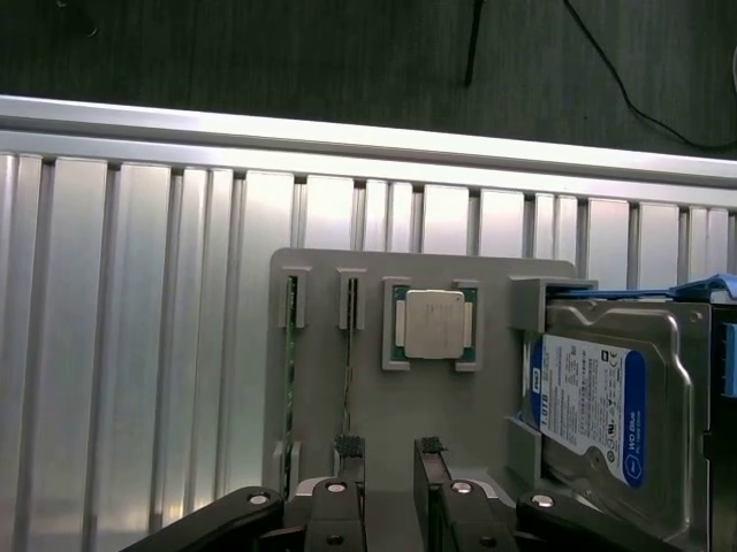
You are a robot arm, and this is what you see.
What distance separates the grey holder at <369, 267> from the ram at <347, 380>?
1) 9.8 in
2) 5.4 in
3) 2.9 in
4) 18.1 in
3
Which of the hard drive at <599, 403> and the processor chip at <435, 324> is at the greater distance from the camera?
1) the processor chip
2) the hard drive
1
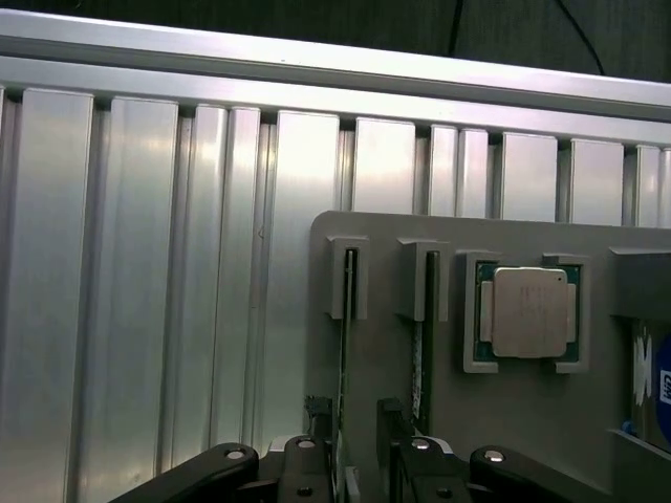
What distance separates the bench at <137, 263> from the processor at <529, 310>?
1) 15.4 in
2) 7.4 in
2
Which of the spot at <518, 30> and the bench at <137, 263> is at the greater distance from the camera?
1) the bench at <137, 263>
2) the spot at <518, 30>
2
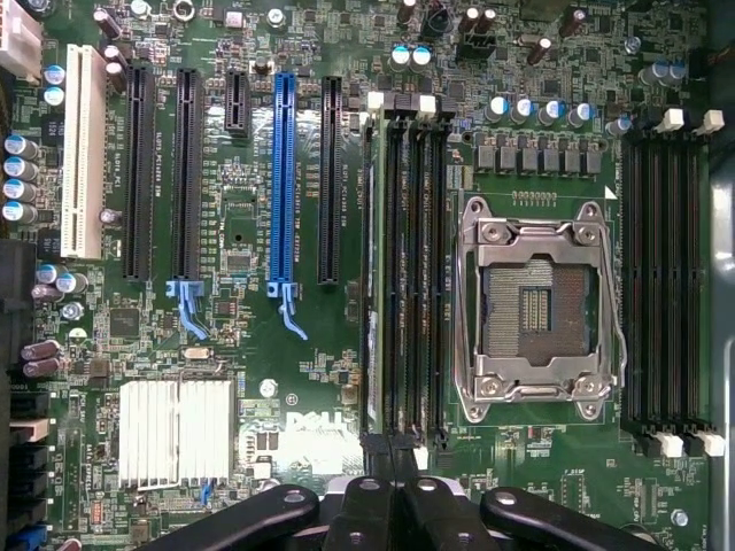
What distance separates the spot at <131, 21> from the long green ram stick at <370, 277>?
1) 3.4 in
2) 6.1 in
2
